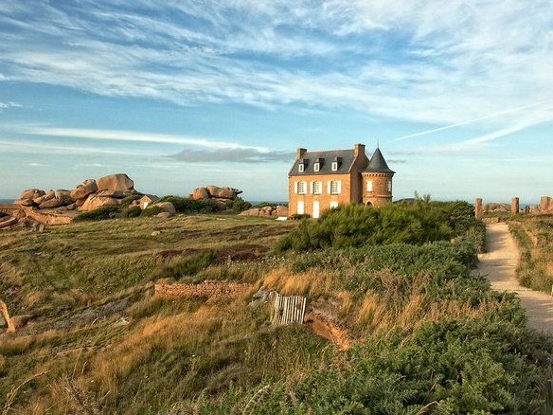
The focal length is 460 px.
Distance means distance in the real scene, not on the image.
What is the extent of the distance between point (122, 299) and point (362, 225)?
10004 millimetres

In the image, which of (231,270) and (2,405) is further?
(231,270)

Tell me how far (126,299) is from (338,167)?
30.6 metres

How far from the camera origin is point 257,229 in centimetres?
3140

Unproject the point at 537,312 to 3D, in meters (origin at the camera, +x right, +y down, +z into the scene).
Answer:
(6.07, 2.44, 10.83)

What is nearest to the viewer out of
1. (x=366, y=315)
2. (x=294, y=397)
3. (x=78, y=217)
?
(x=294, y=397)

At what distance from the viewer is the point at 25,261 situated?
77.4ft

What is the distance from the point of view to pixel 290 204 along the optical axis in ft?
152

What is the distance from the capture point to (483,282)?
1029 centimetres

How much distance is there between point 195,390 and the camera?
779 centimetres

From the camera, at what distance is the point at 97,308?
15421 mm

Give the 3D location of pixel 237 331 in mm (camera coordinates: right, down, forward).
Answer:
(-908, 2840, 10507)

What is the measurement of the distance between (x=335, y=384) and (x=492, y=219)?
39.0 metres

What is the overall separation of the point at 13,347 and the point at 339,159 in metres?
35.7

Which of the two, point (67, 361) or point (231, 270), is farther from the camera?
point (231, 270)

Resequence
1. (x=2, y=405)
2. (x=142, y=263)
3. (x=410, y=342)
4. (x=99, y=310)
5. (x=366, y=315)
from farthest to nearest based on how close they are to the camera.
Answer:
(x=142, y=263)
(x=99, y=310)
(x=366, y=315)
(x=2, y=405)
(x=410, y=342)

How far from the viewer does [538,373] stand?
586 centimetres

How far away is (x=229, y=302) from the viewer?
42.9ft

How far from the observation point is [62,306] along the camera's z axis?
1635cm

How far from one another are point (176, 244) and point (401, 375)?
22.4m

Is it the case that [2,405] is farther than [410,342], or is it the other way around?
[2,405]

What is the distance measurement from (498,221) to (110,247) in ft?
99.8

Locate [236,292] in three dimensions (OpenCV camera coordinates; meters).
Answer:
(-1.22, 2.56, 13.79)
